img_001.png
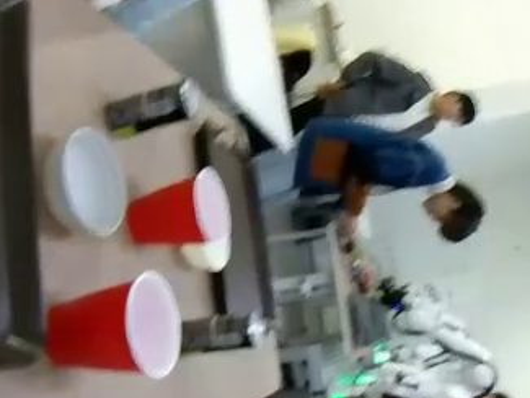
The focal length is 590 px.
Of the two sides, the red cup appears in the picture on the left.
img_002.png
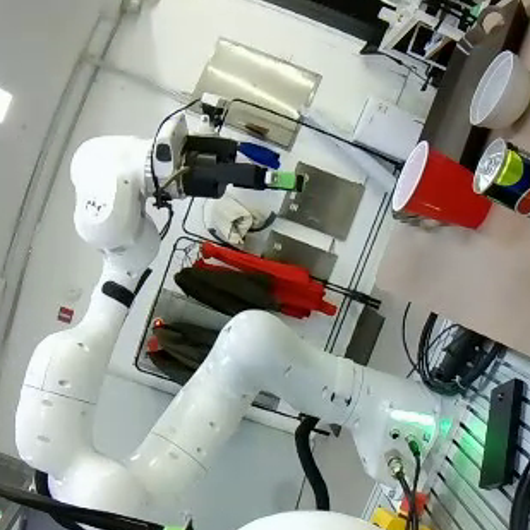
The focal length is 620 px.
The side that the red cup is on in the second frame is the right.
